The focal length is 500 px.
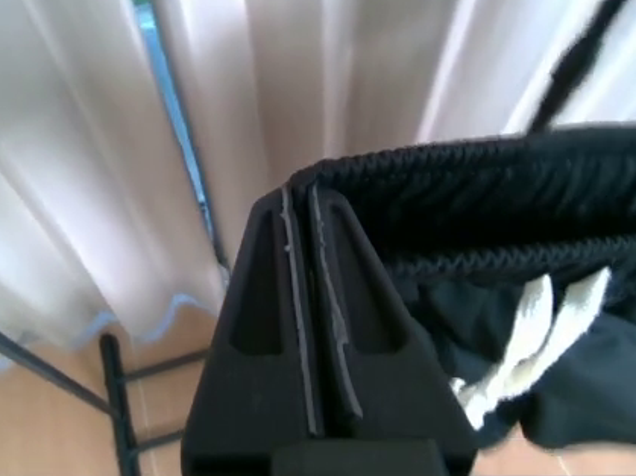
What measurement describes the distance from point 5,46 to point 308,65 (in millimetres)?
393

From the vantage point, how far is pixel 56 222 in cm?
76.1

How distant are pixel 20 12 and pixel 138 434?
3.100 feet

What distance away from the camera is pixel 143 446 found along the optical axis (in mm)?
1098

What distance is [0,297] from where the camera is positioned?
3.102 ft

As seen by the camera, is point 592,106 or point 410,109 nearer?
point 410,109

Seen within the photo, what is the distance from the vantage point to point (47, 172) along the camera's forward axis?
696mm

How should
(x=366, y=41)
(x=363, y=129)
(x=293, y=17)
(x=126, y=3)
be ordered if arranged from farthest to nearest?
(x=363, y=129) → (x=366, y=41) → (x=293, y=17) → (x=126, y=3)

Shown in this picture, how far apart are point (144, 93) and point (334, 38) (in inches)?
10.65

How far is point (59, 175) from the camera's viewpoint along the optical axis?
0.714 m

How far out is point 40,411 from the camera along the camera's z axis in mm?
1148

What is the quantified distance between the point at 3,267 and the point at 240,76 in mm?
571

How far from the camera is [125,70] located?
0.597m

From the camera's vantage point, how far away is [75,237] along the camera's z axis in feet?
2.655

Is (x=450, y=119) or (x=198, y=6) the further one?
(x=450, y=119)

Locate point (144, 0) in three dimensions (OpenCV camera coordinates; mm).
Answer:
(-197, -271, 536)

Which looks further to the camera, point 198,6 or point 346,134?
point 346,134

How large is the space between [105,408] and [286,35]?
2.796 ft

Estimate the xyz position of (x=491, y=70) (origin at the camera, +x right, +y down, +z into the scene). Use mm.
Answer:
(312, -306, 929)

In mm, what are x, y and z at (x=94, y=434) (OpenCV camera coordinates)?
(-528, 467, 1124)

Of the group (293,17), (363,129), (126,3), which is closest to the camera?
(126,3)

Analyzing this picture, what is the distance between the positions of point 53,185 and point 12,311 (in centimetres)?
45.4

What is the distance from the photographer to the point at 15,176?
2.188 feet
